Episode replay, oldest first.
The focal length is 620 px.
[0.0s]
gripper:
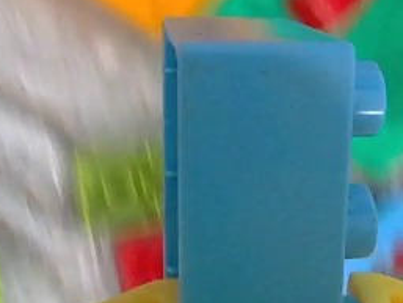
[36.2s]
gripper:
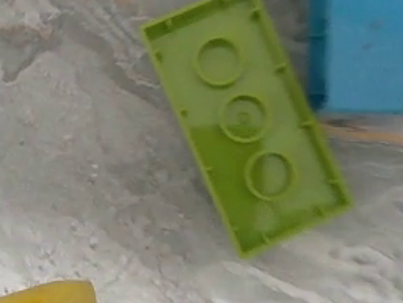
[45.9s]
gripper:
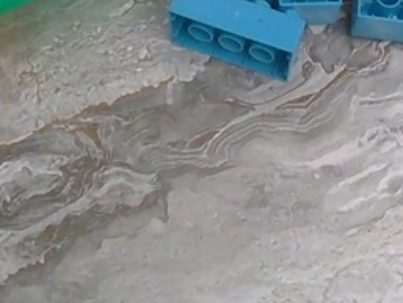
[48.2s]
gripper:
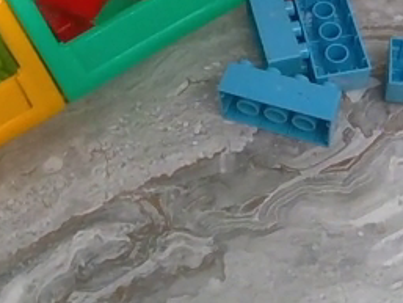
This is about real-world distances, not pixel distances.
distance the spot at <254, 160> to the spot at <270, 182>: 0.016 m
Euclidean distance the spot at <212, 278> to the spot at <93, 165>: 0.093 m
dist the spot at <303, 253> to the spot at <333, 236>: 0.018 m
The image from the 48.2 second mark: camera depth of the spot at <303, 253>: 0.314 m
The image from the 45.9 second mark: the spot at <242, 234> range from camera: 0.283 m
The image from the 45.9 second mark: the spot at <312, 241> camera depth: 0.281 m
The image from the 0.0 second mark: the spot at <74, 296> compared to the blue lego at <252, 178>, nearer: the blue lego at <252, 178>
